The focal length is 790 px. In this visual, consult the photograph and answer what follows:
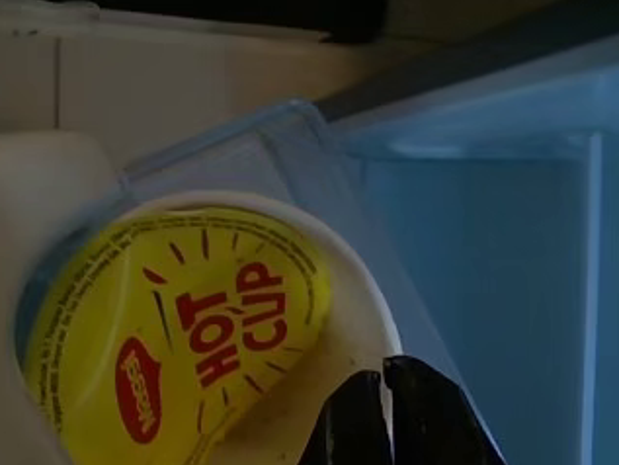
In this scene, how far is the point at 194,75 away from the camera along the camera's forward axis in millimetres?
854

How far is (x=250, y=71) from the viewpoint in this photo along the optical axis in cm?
86.5

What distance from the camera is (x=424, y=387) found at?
0.094 meters

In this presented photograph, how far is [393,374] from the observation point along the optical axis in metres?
0.098

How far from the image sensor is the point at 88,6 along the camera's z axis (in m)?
0.833

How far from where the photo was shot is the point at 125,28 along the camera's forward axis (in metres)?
0.841
